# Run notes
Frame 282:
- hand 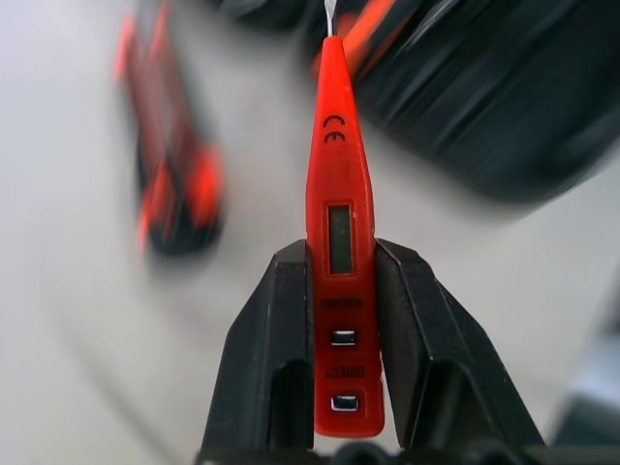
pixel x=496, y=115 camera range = 16.2 cm
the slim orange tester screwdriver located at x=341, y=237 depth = 8.7 cm
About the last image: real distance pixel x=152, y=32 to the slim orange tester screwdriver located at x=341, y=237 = 16.1 cm
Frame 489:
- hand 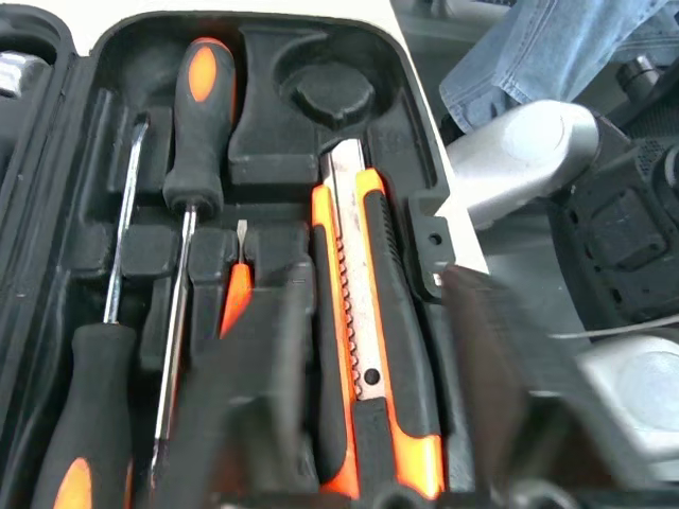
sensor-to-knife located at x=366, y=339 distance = 13.9 cm
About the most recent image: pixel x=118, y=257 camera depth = 14.3 cm
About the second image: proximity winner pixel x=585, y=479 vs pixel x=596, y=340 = pixel x=585, y=479
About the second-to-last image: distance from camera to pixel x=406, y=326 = 6.6 cm
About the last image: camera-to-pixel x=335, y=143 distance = 18.0 cm
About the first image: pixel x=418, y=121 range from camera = 15.7 cm
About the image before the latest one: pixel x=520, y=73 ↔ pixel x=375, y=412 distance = 15.9 cm
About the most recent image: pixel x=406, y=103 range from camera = 18.6 cm
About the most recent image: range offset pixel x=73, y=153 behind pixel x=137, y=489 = 3.5 cm
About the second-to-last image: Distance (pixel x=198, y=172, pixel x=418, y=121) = 9.3 cm
